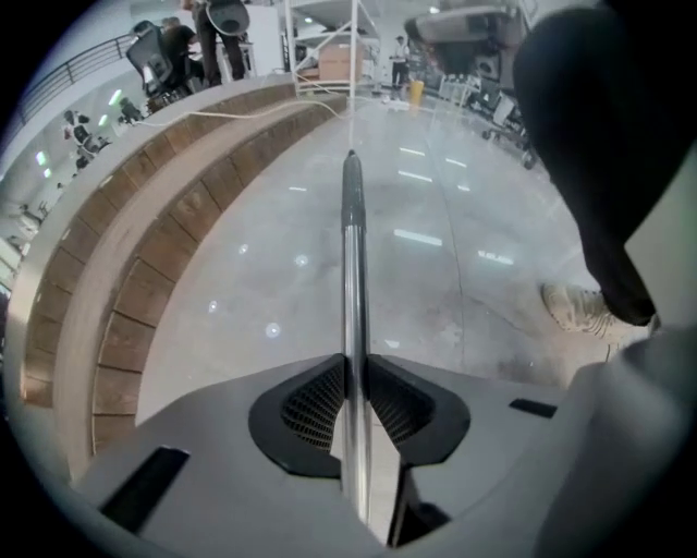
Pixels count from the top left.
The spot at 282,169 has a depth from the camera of 34.2 centimeters.
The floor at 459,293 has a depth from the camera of 22.5 centimeters.
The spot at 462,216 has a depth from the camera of 30.7 centimeters.
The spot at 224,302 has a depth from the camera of 19.5 centimeters.
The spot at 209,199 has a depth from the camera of 22.8 centimeters.
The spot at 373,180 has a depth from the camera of 33.4 centimeters.
